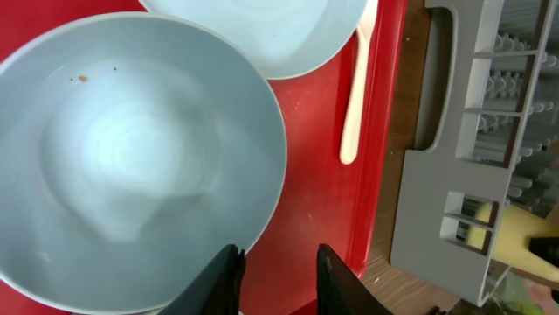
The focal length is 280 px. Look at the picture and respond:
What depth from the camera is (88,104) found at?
0.414ft

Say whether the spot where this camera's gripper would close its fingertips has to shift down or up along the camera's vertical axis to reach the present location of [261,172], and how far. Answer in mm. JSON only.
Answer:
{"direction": "up", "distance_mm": 26}

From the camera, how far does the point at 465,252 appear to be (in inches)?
11.76

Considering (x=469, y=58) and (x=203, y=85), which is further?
(x=469, y=58)

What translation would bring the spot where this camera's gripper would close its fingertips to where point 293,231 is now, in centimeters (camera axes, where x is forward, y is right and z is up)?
(14.2, 1.2, -2.7)

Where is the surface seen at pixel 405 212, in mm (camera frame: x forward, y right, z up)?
(345, 153, -65)

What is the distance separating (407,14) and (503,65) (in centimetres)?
10.0

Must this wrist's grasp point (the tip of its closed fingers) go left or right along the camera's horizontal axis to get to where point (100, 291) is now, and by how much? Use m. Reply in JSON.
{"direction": "left", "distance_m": 0.073}

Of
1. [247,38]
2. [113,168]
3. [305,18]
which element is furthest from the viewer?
[305,18]

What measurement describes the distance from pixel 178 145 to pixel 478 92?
0.933 feet

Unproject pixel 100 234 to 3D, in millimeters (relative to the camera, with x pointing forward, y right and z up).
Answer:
(137, -88, -37)

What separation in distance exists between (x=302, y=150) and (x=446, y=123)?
17.8 centimetres

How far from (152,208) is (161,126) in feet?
0.15

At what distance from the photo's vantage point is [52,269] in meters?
0.11

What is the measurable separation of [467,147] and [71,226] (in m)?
0.33

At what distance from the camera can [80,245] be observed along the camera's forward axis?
0.12 metres

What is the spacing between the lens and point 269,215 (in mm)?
141

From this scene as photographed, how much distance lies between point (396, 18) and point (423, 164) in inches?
6.42

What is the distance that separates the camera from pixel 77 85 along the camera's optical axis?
0.12 meters

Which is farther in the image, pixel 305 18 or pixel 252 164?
pixel 305 18

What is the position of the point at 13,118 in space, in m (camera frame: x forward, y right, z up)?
(0.098, -0.094, 0.014)

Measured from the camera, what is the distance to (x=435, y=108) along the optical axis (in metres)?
0.31

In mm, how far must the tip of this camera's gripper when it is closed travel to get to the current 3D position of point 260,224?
48

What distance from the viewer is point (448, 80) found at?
0.936 feet

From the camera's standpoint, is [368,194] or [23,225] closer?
[23,225]

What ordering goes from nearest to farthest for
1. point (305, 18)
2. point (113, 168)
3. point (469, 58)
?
point (113, 168) → point (305, 18) → point (469, 58)

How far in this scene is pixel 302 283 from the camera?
0.862 ft
